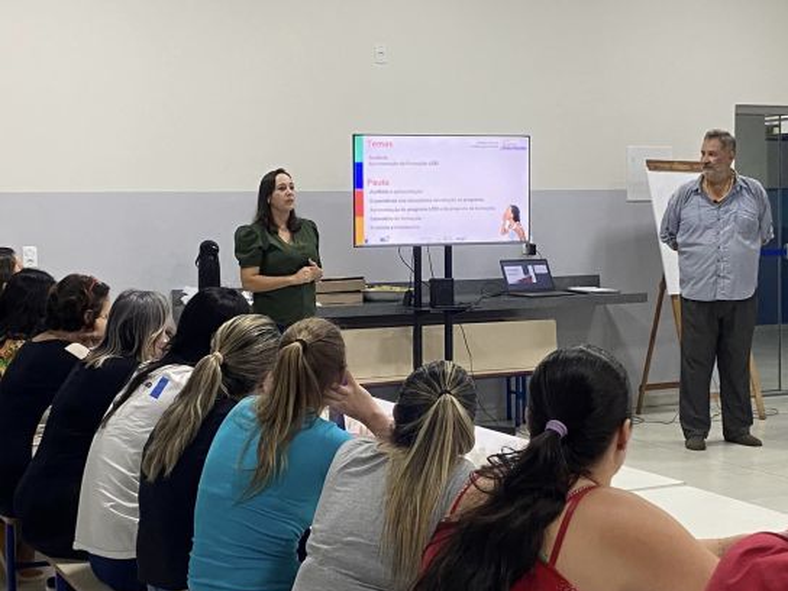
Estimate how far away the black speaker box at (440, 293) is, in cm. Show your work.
Edges: (442, 278), (442, 307)
Physical size ≈ 16.4 cm
Size in the image = 307 - 278 = 29 px
Focal length ≈ 1290 px
Distance = focal length * physical size / size in the image = 1290 * 16.4 / 29 = 729.5 cm
